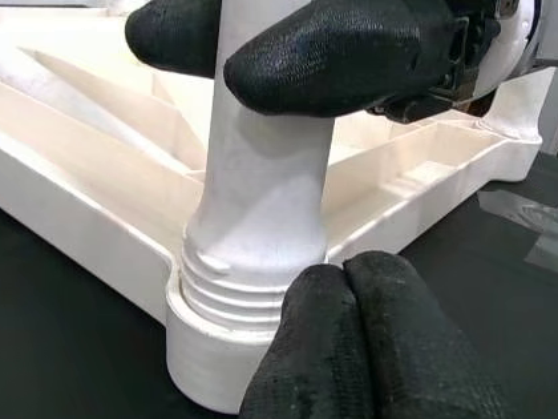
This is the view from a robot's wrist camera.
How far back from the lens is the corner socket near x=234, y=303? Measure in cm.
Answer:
roughly 15.9 centimeters
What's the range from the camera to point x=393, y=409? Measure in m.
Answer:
roughly 0.059 meters
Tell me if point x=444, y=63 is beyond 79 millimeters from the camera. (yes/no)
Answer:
yes
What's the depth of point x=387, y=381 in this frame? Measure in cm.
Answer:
roughly 6.2 centimeters
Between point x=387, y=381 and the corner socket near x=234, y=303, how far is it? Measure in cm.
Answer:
roughly 10.0 centimeters
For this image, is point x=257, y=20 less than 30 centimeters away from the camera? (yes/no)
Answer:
yes
